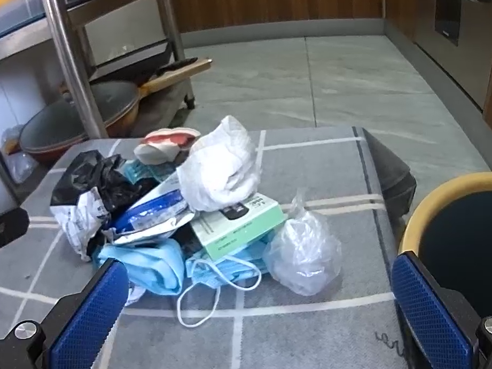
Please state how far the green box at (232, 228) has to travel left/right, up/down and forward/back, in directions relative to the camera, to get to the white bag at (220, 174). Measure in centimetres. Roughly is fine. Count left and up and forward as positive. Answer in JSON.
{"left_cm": 1, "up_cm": 4, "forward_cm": 3}
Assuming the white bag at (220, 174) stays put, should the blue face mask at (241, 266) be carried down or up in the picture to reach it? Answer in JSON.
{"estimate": "up"}
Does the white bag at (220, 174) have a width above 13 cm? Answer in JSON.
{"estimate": false}
